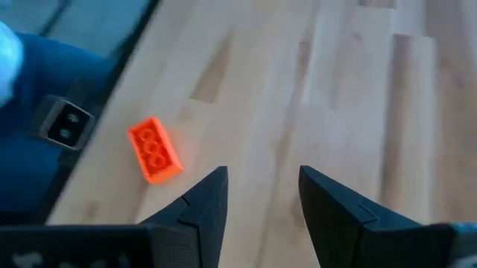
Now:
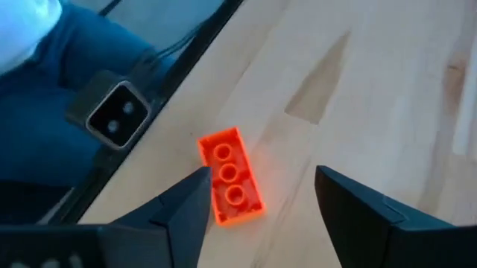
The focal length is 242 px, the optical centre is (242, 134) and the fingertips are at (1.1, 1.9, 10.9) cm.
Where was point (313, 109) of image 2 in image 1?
[210, 92]
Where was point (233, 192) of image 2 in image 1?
[156, 159]
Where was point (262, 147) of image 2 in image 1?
[178, 126]
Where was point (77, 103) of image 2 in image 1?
[34, 122]
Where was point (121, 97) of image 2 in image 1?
[66, 112]
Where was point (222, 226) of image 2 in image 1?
[153, 183]
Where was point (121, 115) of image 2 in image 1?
[70, 124]
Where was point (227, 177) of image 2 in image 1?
[151, 150]
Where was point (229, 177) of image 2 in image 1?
[153, 150]
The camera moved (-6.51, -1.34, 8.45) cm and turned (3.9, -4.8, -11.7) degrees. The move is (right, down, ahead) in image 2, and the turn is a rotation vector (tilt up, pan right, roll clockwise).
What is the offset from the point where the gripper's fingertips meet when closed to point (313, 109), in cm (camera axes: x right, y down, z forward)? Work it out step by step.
Match in image 1: (210, 92)
Lens distortion: small
Corrected for the turn = (210, 92) rotated by (-3.9, 4.8, 11.7) degrees = (238, 105)
Parallax in x = 238 − 313 = -75 px
Pixels from centre = 238 − 242 = -4 px
Depth = (focal length × move right − pixels from centre × move ahead) ÷ parallax = (242 × (-6.51) − (-4) × 8.45) ÷ (-75) = (-1575.42 − (-33.8)) ÷ (-75) = -1541.62 ÷ (-75) = 20.6 cm
Right of the camera = (x − centre x) × depth ÷ focal length = (313 − 242) × 20.6 ÷ 242 = 6.0 cm
Down from the camera = (y − centre y) × depth ÷ focal length = (109 − 134) × 20.6 ÷ 242 = -2.1 cm
Offset = (right, down, depth) − fingertips = (6.0, -2.1, 20.6) − (1.1, 1.9, 10.9) = (4.9, -4.0, 9.7) cm
Would the fingertips close on that exact spot? no
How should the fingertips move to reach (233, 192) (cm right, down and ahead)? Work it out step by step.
Match in image 1: (156, 159)
Lens distortion: small
Corrected for the turn = (156, 159) rotated by (-3.9, 4.8, 11.7) degrees = (173, 159)
Parallax in x = 173 − 233 = -60 px
Pixels from centre = 173 − 242 = -69 px
Depth = (focal length × move right − pixels from centre × move ahead) ÷ parallax = (242 × (-6.51) − (-69) × 8.45) ÷ (-60) = (-1575.42 − (-583.05)) ÷ (-60) = -992.37 ÷ (-60) = 16.5 cm
Right of the camera = (x − centre x) × depth ÷ focal length = (233 − 242) × 16.5 ÷ 242 = -0.6 cm
Down from the camera = (y − centre y) × depth ÷ focal length = (192 − 134) × 16.5 ÷ 242 = 4.0 cm
Offset = (right, down, depth) − fingertips = (-0.6, 4.0, 16.5) − (1.1, 1.9, 10.9) = (-1.7, 2.1, 5.6) cm
Would the fingertips close on that exact spot? no
